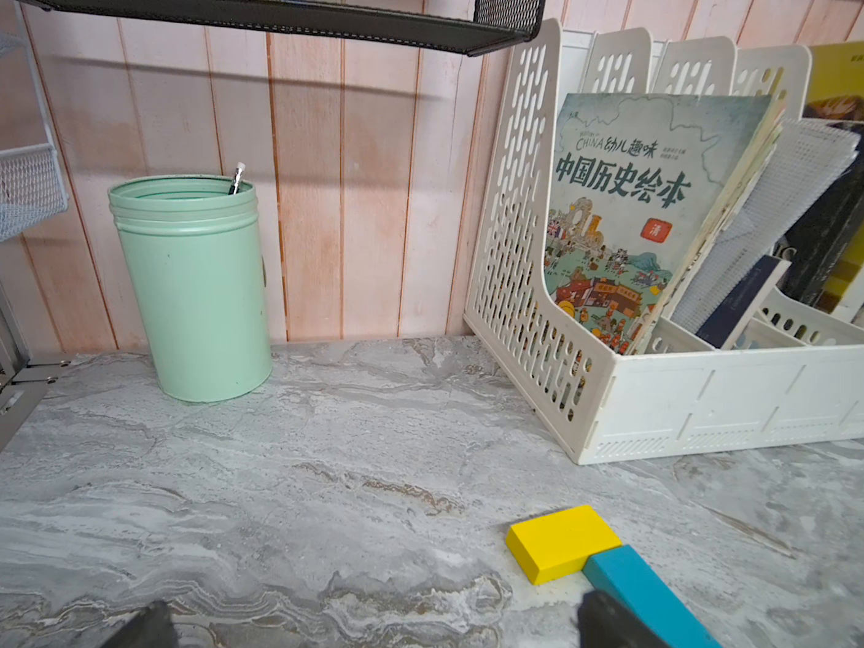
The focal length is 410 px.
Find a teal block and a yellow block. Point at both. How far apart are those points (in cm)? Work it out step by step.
Teal block: at (619, 572), depth: about 22.9 cm
Yellow block: at (554, 543), depth: about 24.2 cm
Offset in the image plane: about 3.2 cm
Depth offset = 24.2 - 22.9 = 1.3 cm
Straight-line distance = sqrt(offset in the image plane^2 + depth offset^2) = sqrt(3.2^2 + 1.3^2) = 3.5 cm
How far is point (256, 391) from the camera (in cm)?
38.0
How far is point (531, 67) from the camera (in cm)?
36.0
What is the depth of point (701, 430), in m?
0.319
